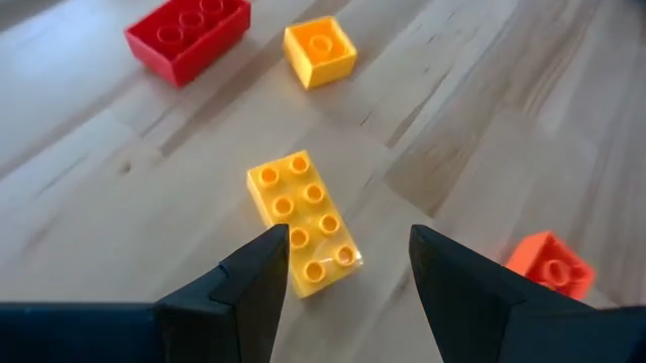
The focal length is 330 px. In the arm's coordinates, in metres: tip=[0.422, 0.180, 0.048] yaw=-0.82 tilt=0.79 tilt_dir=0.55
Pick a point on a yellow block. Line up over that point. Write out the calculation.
Yellow block: pixel (306, 222)
Going straight down, the gripper lands at: (329, 265)
Gap right in the picture ≈ -0.011 m
Gap up in the picture ≈ 0.020 m
Picture right, in the arm's axes = (cos(yaw), sin(yaw)) = (cos(-0.82), sin(-0.82)) = (0.682, -0.731)
Picture up, in the arm's axes = (-sin(yaw), cos(yaw)) = (0.731, 0.682)
Move = gap right × picture right + gap up × picture up = -0.011 × (0.682, -0.731) + 0.020 × (0.731, 0.682) = (0.007, 0.022) m
Goal = tip + move = (0.422, 0.180) + (0.007, 0.022) = (0.429, 0.202) m
Length of the move = √(0.007² + 0.022²) = 0.023 m
Already lined up (within 0.02 m)? 0.023 ≥ 0.02, so no
